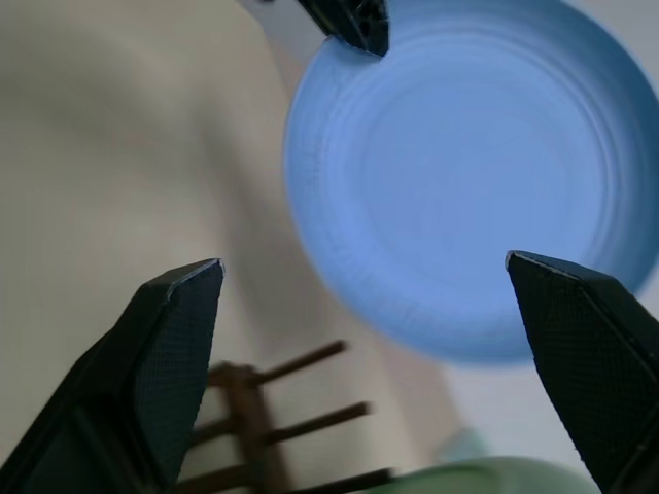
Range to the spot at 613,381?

~7cm

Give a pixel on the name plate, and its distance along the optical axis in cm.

not in frame

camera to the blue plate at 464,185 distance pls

~22cm

